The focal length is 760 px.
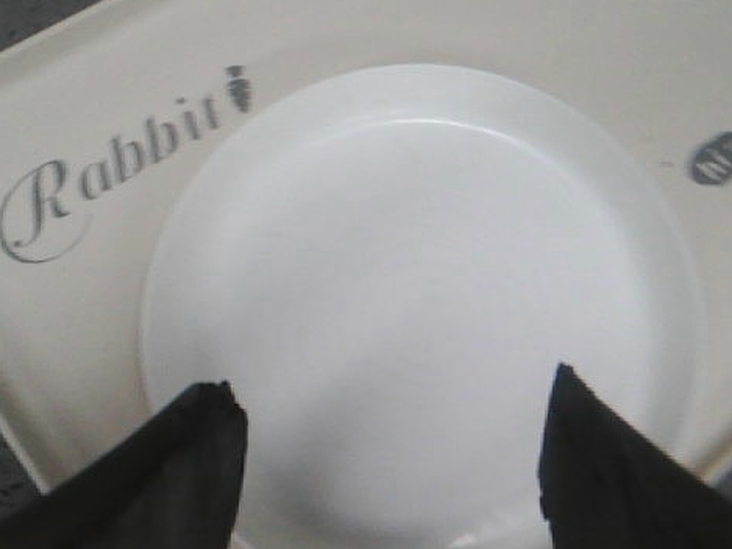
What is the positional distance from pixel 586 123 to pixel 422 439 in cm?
13.0

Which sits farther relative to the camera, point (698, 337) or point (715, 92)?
point (715, 92)

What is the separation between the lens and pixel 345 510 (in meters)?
0.244

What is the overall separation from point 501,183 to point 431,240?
3.7cm

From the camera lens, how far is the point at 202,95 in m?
0.283

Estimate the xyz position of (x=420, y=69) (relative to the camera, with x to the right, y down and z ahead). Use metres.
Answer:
(0.020, -0.075, 0.279)

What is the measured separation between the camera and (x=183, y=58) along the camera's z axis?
0.286 metres

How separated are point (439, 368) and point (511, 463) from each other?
0.039 meters

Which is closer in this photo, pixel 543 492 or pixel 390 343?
pixel 543 492

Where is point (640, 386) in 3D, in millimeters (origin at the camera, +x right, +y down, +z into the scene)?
(96, 39, 265)

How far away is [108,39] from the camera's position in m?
0.283

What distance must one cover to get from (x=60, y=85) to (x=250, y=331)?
11.2 centimetres

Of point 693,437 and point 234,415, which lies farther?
point 693,437

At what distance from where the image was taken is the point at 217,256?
25.9 centimetres

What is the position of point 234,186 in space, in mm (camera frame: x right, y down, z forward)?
(-44, -30, 261)

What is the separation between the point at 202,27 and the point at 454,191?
0.113 metres

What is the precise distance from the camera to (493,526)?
0.248m

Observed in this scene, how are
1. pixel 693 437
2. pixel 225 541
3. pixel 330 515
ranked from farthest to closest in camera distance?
pixel 693 437 > pixel 330 515 > pixel 225 541

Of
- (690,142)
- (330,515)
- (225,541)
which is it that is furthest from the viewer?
(690,142)

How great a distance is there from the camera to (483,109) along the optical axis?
0.950 feet

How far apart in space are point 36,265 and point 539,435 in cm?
17.7

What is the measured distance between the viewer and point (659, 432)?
25.6cm

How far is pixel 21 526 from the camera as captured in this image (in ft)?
0.257
